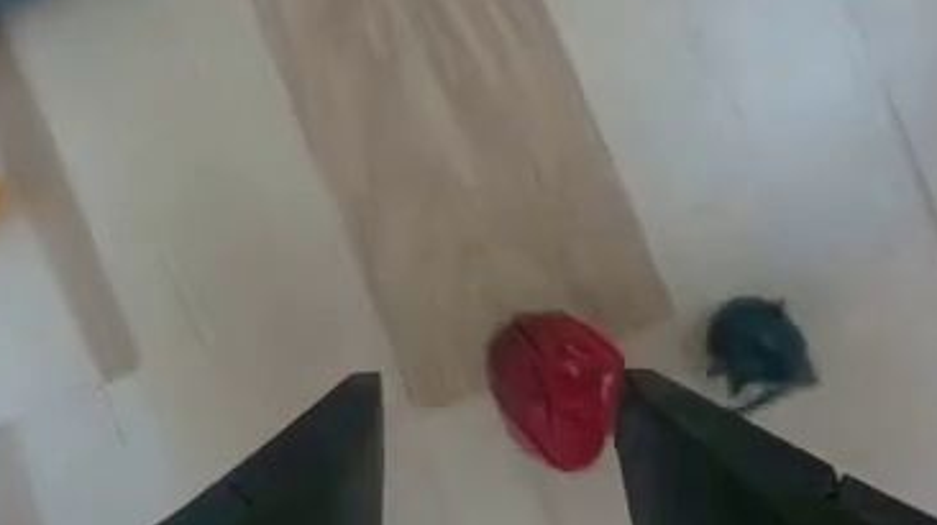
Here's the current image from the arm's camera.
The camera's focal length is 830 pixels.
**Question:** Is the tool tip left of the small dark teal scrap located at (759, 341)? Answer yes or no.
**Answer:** yes

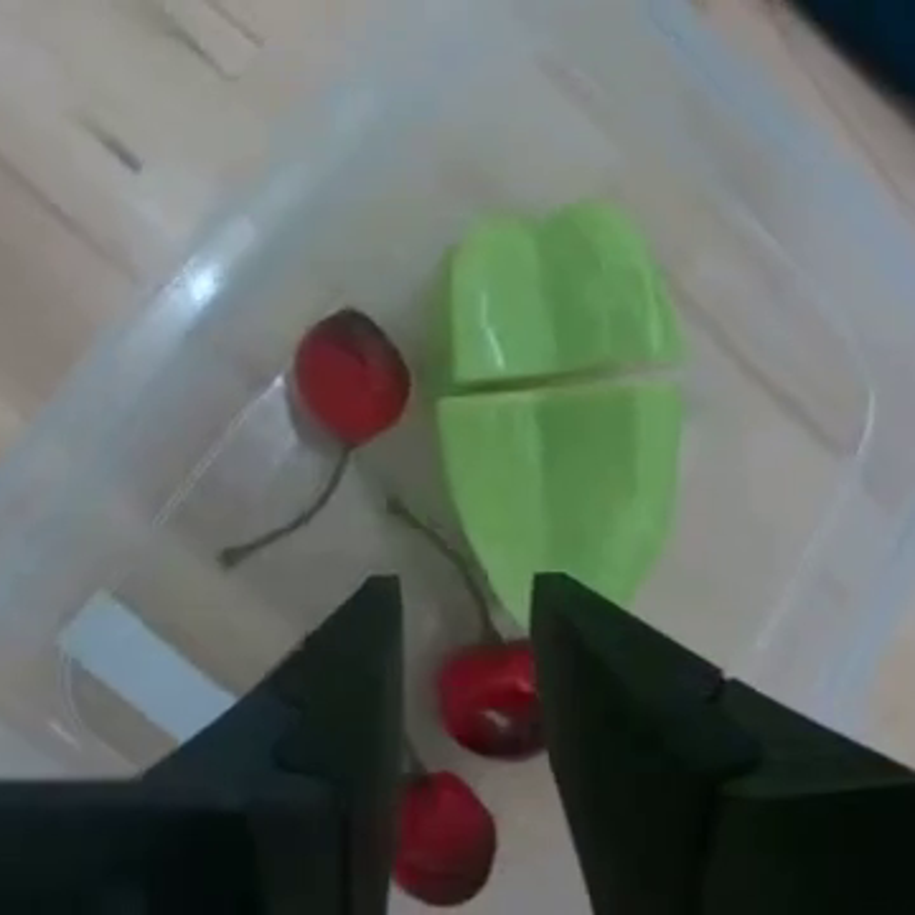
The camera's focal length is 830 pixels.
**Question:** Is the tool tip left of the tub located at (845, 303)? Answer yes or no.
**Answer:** yes

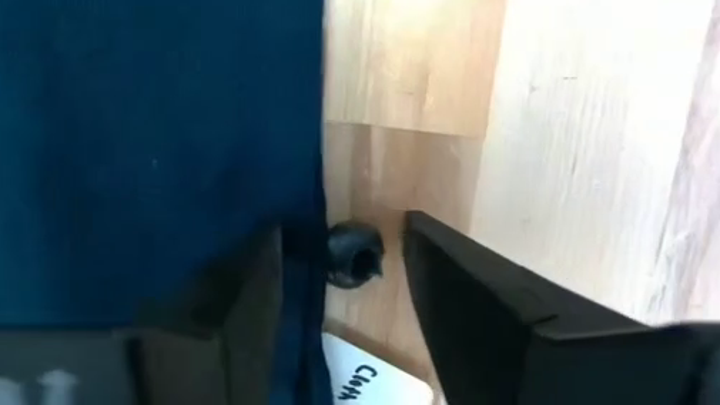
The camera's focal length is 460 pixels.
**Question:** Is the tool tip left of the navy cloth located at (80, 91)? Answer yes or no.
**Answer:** no

